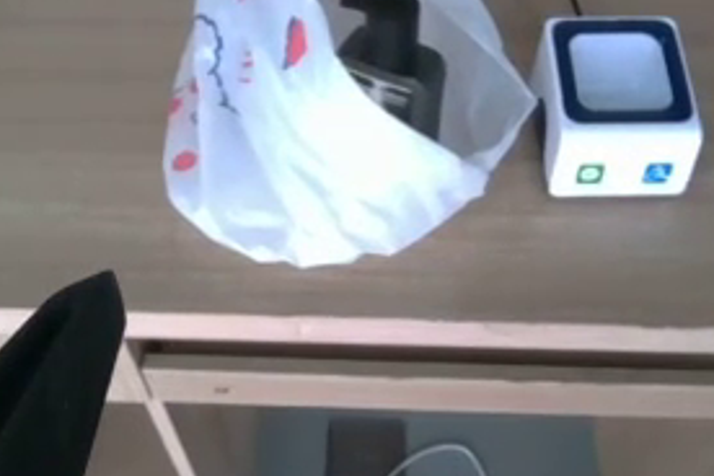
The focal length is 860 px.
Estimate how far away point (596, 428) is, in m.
1.223
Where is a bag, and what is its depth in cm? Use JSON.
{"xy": [309, 182], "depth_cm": 48.3}
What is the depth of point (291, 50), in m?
0.470
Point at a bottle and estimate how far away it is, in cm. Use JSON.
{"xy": [397, 65], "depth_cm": 48.8}
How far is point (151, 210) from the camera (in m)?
0.559
